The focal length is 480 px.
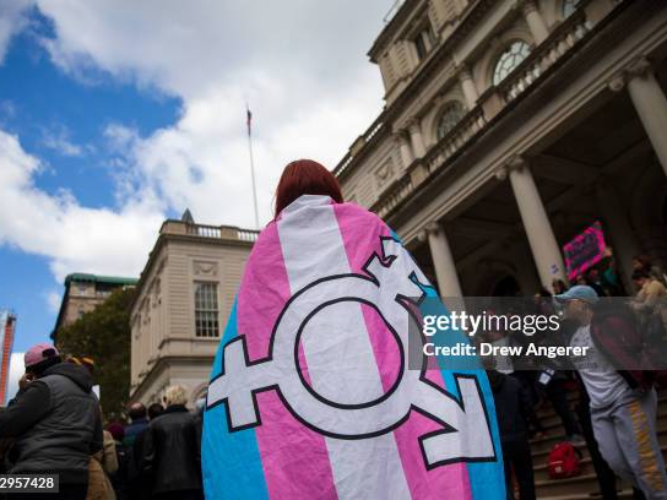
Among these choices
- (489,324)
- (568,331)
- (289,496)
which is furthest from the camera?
(489,324)

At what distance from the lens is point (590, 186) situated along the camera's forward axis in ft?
45.6

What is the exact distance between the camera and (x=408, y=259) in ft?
7.44

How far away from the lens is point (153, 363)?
29199mm

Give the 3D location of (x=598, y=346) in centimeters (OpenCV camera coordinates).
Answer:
(235, 85, 425)

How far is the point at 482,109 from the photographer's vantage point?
13.2m

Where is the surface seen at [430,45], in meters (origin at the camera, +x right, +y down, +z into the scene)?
(3.78, -7.92, 18.66)

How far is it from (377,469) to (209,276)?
92.0ft

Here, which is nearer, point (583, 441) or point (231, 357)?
point (231, 357)

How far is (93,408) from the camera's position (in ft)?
12.4

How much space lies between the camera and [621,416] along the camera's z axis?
4.03 metres

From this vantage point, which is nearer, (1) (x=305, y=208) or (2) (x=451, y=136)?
(1) (x=305, y=208)

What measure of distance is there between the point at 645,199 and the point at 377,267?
45.0 ft

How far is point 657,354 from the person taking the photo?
14.5 ft

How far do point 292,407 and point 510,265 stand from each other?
1680cm

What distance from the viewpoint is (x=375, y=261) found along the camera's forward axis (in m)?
2.17

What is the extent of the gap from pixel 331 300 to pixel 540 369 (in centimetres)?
521

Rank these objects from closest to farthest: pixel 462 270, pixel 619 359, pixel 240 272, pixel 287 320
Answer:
1. pixel 287 320
2. pixel 619 359
3. pixel 462 270
4. pixel 240 272

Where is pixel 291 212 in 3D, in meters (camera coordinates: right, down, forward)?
(-0.20, -0.18, 2.32)

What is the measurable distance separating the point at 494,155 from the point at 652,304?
7265mm

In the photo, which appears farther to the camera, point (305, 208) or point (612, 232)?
point (612, 232)

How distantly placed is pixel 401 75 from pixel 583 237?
37.8ft

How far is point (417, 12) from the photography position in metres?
19.0
